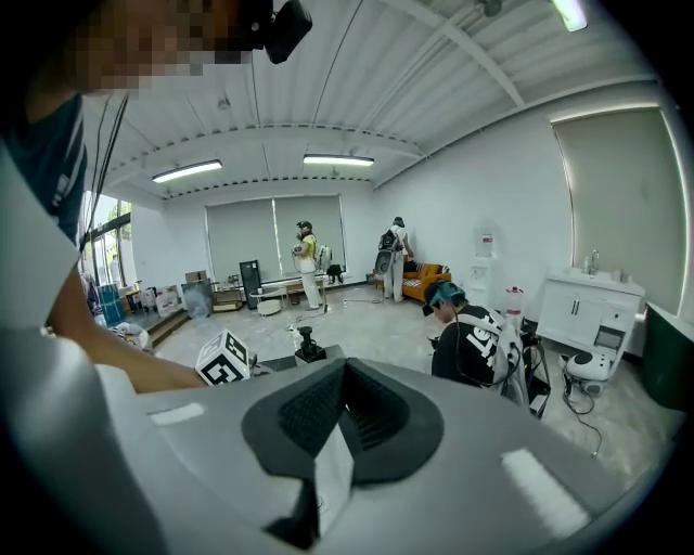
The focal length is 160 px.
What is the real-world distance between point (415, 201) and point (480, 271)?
2.237 meters

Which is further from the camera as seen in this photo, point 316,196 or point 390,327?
point 316,196

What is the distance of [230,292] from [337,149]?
13.668 ft

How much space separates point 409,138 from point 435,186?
3.583 feet

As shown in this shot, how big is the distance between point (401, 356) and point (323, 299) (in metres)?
2.595

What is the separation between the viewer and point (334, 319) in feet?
9.461

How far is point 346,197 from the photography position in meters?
4.648

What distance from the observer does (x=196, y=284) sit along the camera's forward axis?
3.079 m

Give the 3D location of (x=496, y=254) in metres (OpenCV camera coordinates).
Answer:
(2.274, -0.329, 1.961)

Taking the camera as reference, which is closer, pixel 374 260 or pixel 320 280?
pixel 320 280

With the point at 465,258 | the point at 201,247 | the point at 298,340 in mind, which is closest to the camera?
the point at 298,340

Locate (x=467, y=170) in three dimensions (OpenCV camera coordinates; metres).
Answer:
(2.087, -1.805, 2.136)

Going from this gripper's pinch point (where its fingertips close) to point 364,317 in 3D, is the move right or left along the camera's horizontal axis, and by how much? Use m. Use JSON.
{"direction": "right", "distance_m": 0.340}

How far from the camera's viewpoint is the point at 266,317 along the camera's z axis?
316.1 centimetres

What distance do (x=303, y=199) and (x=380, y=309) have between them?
11.844 ft

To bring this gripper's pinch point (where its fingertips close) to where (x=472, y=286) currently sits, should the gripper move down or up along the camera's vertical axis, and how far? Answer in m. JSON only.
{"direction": "down", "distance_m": 0.118}

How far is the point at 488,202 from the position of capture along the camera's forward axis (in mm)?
1963

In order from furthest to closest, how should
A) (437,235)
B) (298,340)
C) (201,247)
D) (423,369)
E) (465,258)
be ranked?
(201,247)
(437,235)
(465,258)
(298,340)
(423,369)

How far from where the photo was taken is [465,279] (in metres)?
2.642

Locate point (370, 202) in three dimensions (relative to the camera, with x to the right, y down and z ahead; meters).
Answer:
(0.764, -2.332, 4.889)

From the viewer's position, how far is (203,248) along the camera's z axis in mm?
3605

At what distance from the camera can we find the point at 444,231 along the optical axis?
292.7 cm

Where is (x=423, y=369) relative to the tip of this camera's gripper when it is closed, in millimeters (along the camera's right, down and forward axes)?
(809, 917, 1368)

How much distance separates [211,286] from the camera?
11.833 ft

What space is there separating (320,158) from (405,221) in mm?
2550

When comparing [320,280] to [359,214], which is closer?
[320,280]

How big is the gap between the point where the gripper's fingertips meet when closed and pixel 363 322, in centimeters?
266.8
